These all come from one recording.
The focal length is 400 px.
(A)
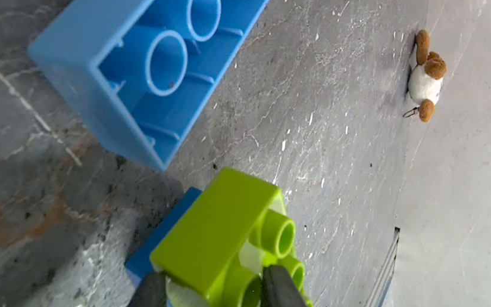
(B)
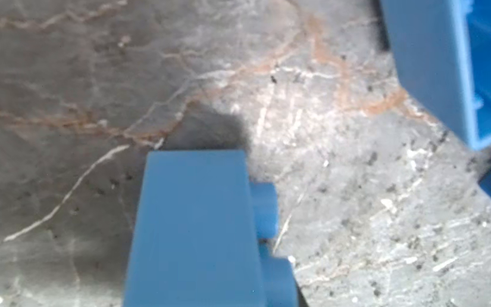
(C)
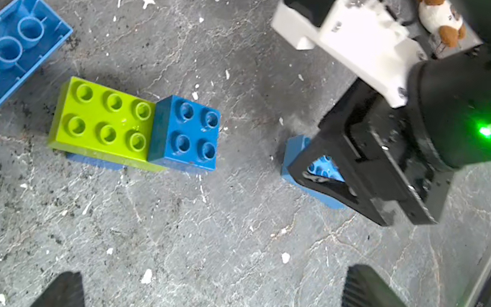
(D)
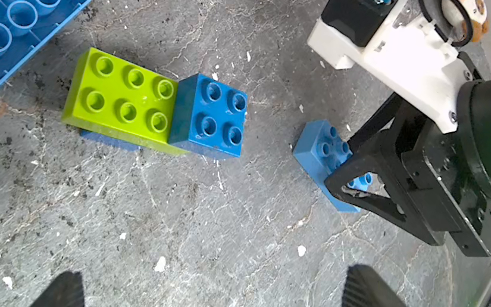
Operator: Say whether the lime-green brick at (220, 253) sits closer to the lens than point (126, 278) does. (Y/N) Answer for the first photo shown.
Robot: Y
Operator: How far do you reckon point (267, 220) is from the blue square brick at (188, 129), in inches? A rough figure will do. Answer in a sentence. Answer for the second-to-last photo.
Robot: The distance of point (267, 220) from the blue square brick at (188, 129) is about 5 inches.
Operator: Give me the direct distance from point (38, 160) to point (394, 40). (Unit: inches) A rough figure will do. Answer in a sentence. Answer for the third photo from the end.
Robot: The Euclidean distance from point (38, 160) to point (394, 40) measures 3 inches.
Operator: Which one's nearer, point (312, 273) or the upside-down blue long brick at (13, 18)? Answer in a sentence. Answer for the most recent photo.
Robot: Of point (312, 273) and the upside-down blue long brick at (13, 18), the shallower in depth is the upside-down blue long brick at (13, 18).
